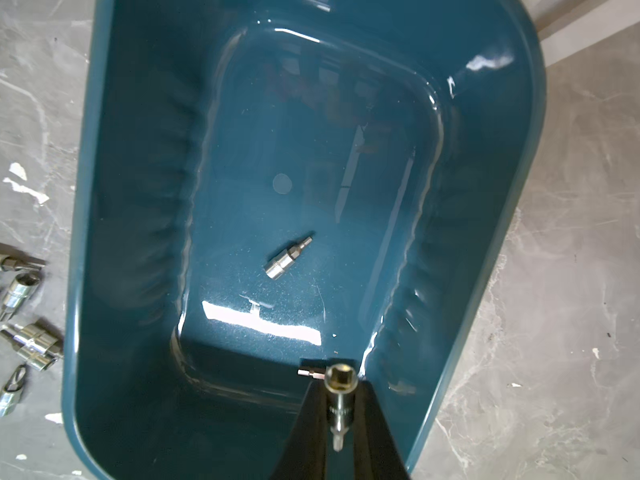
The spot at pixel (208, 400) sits 18.6 centimetres from the camera.
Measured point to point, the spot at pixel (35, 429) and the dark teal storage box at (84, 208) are 20.2 centimetres apart.
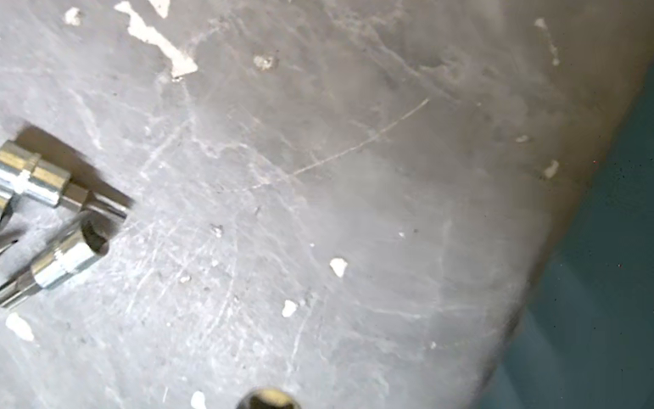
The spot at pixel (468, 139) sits 15.2 centimetres from the camera.
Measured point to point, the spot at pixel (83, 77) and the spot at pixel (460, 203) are 10.2 centimetres apart.
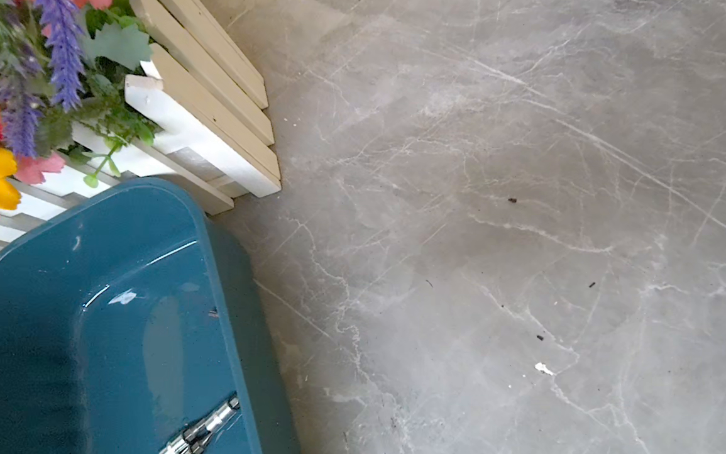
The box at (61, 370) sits 30.6 centimetres from the camera.
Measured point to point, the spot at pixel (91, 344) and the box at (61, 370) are 2.2 centimetres apart.
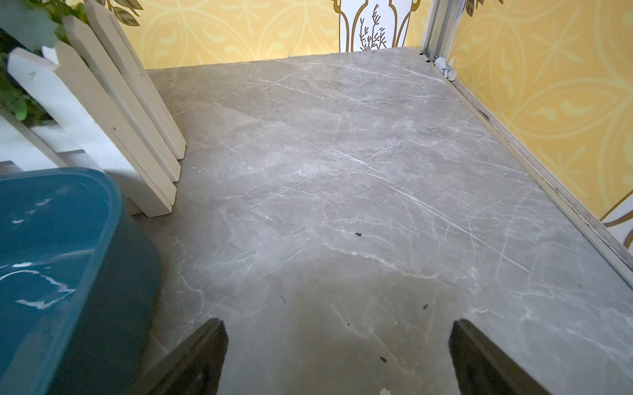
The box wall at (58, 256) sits 19.2 centimetres from the camera.
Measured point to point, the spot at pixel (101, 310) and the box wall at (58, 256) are 11.9 centimetres apart.
